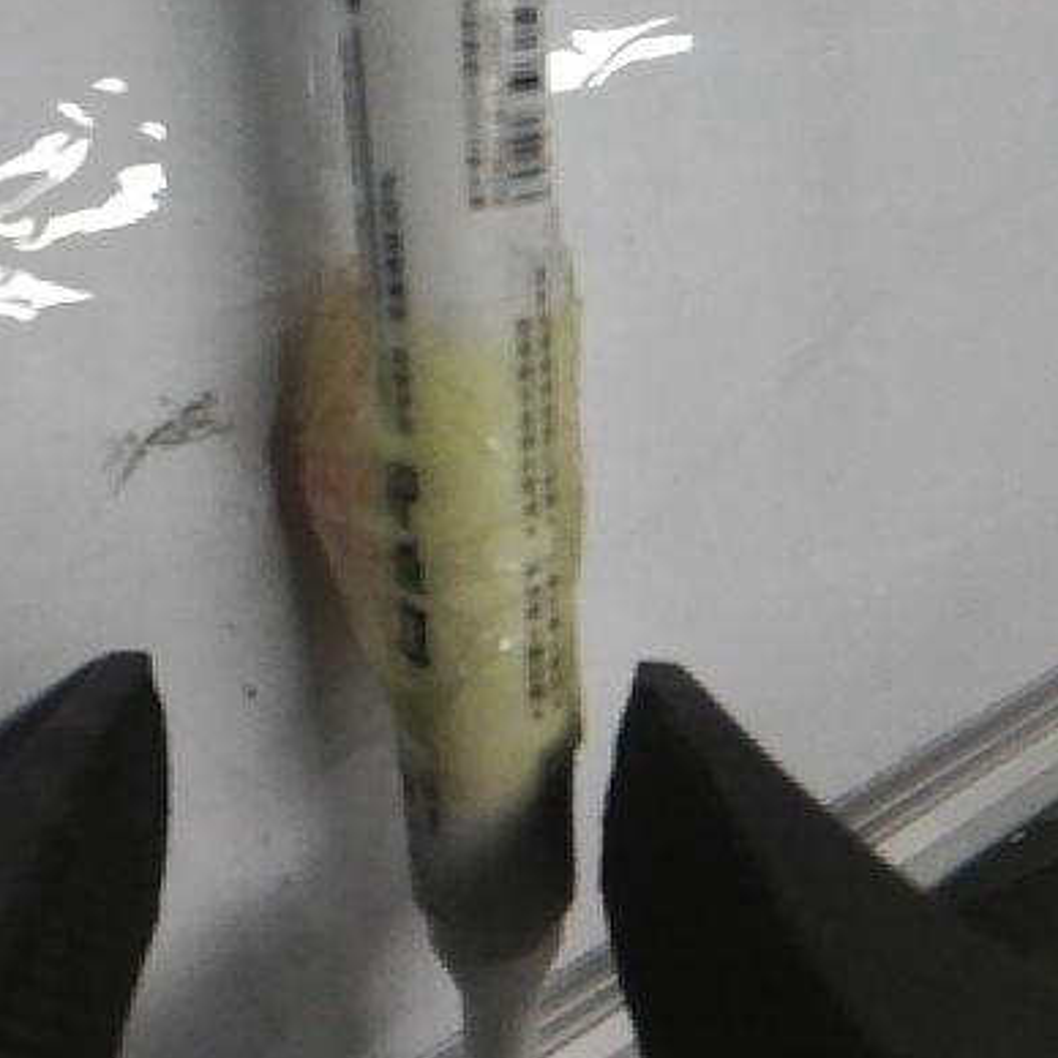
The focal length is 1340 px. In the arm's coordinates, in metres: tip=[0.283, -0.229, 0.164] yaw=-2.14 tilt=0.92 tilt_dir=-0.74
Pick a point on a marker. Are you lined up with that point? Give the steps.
Marker: at (459, 399)
Spot straight below the gripper: (387, 753)
Error right in the picture ~ -0.002 m
Error up in the picture ~ 0.019 m
Picture right, in the arm's axes = (cos(yaw), sin(yaw)) = (cos(-2.14), sin(-2.14)) = (-0.539, -0.842)
Picture up, in the arm's axes = (-sin(yaw), cos(yaw)) = (0.842, -0.539)
Move = error right * picture right + error up * picture up = -0.002 * (-0.539, -0.842) + 0.019 * (0.842, -0.539) = (0.017, -0.009) m
Target = tip + move = (0.283, -0.229) + (0.017, -0.009) = (0.300, -0.238) m
Distance to move = sqrt(0.017**2 + (-0.009)**2) = 0.019 m
Lined up (within 0.02 m)? 0.019 < 0.02, so yes
